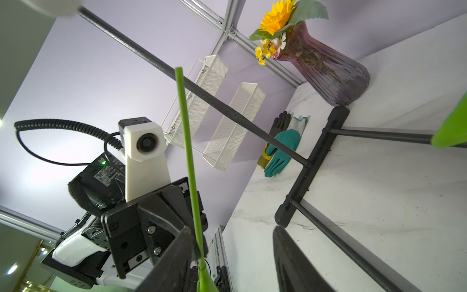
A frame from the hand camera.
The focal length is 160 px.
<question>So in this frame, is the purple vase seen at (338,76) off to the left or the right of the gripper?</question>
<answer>Right</answer>
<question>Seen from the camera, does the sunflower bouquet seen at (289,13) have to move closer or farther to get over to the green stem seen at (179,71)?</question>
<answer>Closer</answer>
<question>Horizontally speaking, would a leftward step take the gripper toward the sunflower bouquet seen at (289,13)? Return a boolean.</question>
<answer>False</answer>
